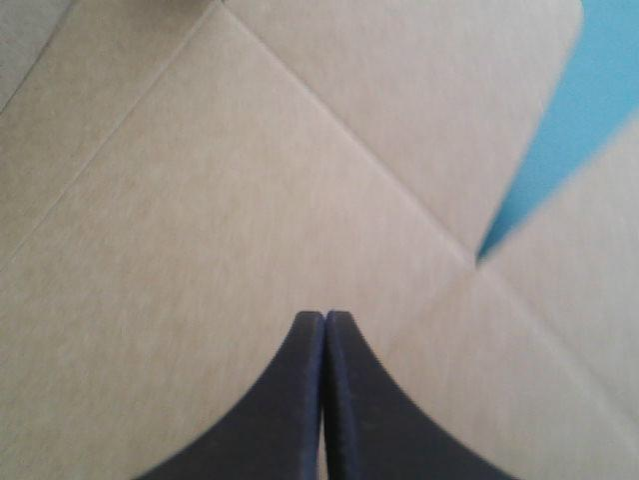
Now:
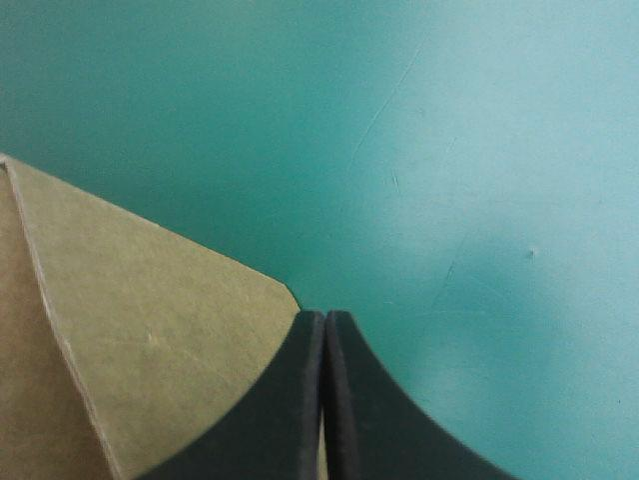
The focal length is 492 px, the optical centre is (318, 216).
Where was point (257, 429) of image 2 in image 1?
on the gripper
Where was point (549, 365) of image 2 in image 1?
[477, 102]
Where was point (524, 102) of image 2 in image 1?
out of view
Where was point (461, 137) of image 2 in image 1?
out of view
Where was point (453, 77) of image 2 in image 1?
out of view
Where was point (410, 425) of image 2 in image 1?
on the gripper
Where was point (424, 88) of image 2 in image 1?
out of view
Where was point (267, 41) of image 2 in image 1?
out of view
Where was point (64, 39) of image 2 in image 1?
out of view
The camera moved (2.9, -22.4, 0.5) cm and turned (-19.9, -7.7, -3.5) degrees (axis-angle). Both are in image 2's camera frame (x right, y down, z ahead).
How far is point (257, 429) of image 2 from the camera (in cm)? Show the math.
Same point in image 1: it moves with the camera, so can't triangulate
Depth ≈ 7.1 cm
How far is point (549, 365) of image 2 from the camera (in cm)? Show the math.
Same point in image 1: (477, 102)
Lens distortion: small
Corrected for the turn = (477, 102) rotated by (19.9, 7.7, 3.5) degrees = (602, -102)
Shift in y = -102 - 365 = -467 px
Pixels from centre = -102 - 216 = -318 px
Depth = (focal length × move down - pixels from centre × move ahead) / shift = (492 × (-22.4) - (-318) × 0.5) / (-467) = (-11020.8 - (-159)) / (-467) = -10861.8 / (-467) = 23.3 cm
